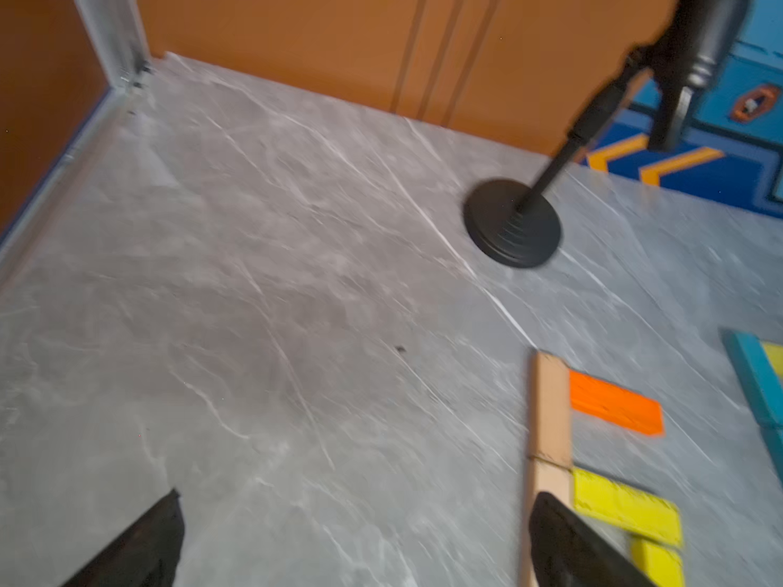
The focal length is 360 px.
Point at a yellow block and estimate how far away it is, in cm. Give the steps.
Pixel: (608, 501)
Edges: (574, 489), (681, 527)
Span in pixels = sqrt((681 - 574)**2 + (527 - 489)**2) = 114 px
Real span ~ 8.8 cm
Distance from the camera = focal length * real span / span in pixels = 360 * 8.8 / 114 = 27.8 cm
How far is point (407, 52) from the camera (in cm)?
42.2
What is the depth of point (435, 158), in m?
0.443
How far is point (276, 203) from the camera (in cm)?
36.6
